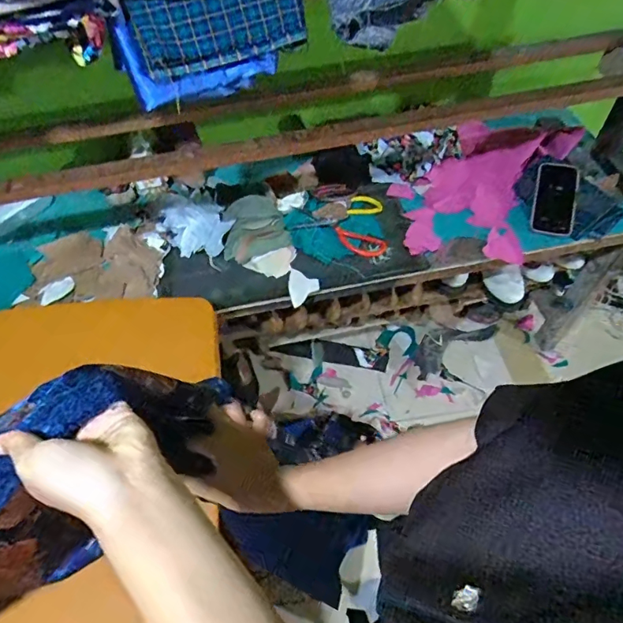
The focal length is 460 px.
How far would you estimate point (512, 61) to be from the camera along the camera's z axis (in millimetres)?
937

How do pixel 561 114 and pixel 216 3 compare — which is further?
pixel 561 114

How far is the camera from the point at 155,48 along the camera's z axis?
1.790 feet

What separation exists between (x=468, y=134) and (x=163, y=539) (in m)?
0.996

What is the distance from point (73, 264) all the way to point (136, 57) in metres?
0.541

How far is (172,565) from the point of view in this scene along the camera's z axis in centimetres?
25.7

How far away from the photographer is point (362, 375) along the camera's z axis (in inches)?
59.42

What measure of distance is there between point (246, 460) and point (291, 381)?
1027mm

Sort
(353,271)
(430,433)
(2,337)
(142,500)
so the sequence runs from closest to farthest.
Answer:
(142,500) → (430,433) → (2,337) → (353,271)

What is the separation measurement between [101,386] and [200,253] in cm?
63.7

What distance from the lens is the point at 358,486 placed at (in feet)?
1.371

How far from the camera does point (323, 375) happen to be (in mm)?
1500

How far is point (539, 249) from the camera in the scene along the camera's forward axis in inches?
37.14

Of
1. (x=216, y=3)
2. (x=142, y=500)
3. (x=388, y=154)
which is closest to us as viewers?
(x=142, y=500)

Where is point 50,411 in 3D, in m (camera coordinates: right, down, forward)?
(-0.187, 0.071, 0.326)

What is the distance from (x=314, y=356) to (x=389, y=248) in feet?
2.182

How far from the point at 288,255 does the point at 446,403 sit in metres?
0.788

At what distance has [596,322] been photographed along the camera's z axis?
151.5 centimetres

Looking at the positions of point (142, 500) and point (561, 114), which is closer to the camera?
point (142, 500)

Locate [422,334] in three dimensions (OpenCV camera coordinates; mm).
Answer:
(364, 76, 1520)

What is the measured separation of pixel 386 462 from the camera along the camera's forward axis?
0.421 meters

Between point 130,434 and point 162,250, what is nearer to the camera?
point 130,434

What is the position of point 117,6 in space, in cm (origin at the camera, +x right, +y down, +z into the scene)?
(-22.0, -34.5, 50.8)
